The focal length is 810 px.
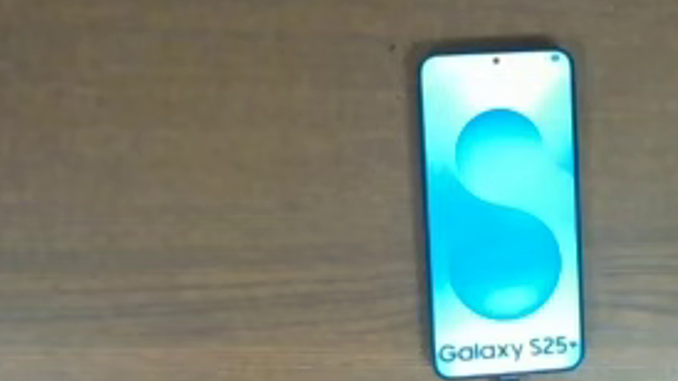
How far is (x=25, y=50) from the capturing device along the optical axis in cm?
39.2

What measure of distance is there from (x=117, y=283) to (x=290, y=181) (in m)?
0.094

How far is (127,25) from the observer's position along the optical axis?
389mm

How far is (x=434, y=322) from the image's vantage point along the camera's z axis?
0.390 m

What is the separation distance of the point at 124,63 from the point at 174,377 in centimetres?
15.1

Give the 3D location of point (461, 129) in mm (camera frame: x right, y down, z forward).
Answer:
(59, -29, 380)

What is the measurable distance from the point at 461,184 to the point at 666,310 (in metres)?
0.126

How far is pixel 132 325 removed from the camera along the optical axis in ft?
1.317

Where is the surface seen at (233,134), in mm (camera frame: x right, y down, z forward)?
(-48, -27, 392)

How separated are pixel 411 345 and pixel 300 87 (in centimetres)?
13.7

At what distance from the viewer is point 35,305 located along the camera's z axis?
15.82 inches

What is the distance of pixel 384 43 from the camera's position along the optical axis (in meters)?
0.386

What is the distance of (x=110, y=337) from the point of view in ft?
1.320

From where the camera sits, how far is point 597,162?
0.388 metres

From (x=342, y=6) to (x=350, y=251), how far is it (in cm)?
11.8

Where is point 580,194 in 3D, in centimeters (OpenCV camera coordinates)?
(11.9, 0.2, 38.5)

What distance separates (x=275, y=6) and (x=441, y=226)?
0.131 meters

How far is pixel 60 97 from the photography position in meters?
0.393
